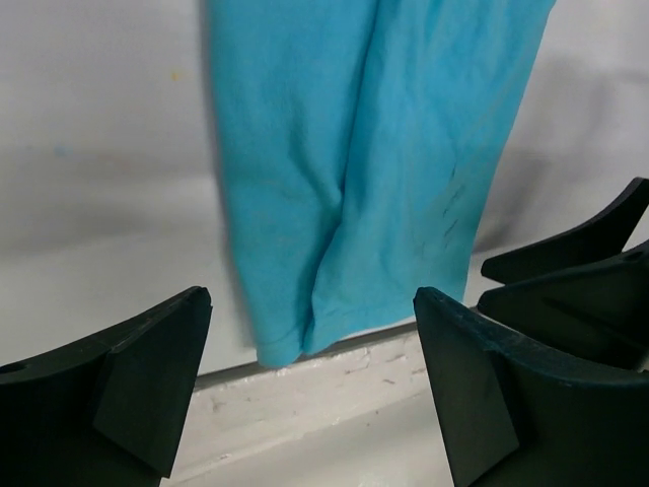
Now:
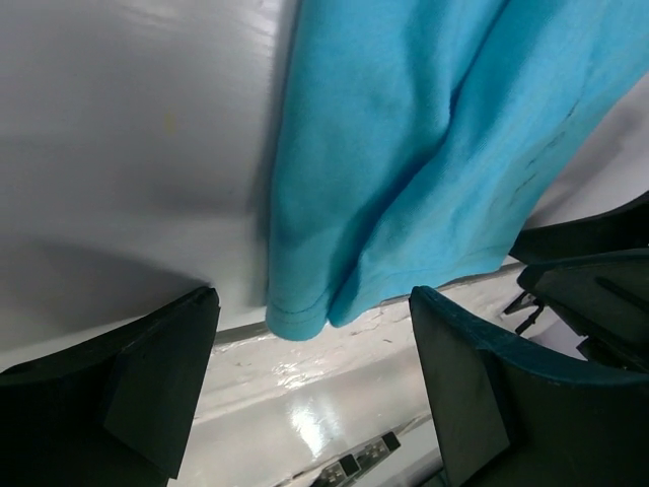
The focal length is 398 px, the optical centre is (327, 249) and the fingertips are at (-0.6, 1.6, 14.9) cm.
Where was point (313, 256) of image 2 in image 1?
[274, 299]
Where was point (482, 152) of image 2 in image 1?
[367, 212]
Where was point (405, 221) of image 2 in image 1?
[335, 266]
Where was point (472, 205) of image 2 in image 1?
[391, 250]
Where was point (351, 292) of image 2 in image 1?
[312, 325]
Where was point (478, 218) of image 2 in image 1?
[407, 259]
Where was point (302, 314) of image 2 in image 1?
[276, 343]
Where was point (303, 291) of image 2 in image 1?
[272, 325]
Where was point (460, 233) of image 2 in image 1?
[395, 273]
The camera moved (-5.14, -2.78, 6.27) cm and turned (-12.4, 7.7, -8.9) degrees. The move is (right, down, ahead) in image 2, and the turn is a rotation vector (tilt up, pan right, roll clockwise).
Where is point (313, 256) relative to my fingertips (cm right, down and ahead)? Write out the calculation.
Match in image 1: (274, 299)
Lens distortion: small
With the camera's turn undone = (274, 299) rotated by (12.4, -7.7, 8.9) degrees = (218, 200)
Disparity in x = 218 - 313 = -95 px
Pixels from centre = 218 - 327 = -109 px
Depth = (focal length * move right - pixels from centre * move ahead) / disparity = (398 * (-5.14) - (-109) * 6.27) / (-95) = (-2045.72 - (-683.43)) / (-95) = -1362.29 / (-95) = 14.3 cm
Right of the camera = (x - centre x) * depth / focal length = (313 - 327) * 14.3 / 398 = -0.5 cm
Down from the camera = (y - centre y) * depth / focal length = (256 - 249) * 14.3 / 398 = 0.3 cm
From the fingertips = (right, down, depth) - fingertips = (-0.5, 0.3, 14.3) - (-0.6, 1.6, 14.9) = (0.1, -1.3, -0.6) cm
Between the fingers? maybe
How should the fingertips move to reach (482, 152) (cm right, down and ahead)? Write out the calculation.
Match in image 1: (367, 212)
Lens distortion: small
With the camera's turn undone = (367, 212) rotated by (12.4, -7.7, 8.9) degrees = (326, 125)
Disparity in x = 326 - 482 = -156 px
Pixels from centre = 326 - 327 = -1 px
Depth = (focal length * move right - pixels from centre * move ahead) / disparity = (398 * (-5.14) - (-1) * 6.27) / (-156) = (-2045.72 - (-6.27)) / (-156) = -2039.45 / (-156) = 13.1 cm
Right of the camera = (x - centre x) * depth / focal length = (482 - 327) * 13.1 / 398 = 5.1 cm
Down from the camera = (y - centre y) * depth / focal length = (152 - 249) * 13.1 / 398 = -3.2 cm
From the fingertips = (right, down, depth) - fingertips = (5.1, -3.2, 13.1) - (-0.6, 1.6, 14.9) = (5.7, -4.8, -1.8) cm
Between the fingers? no
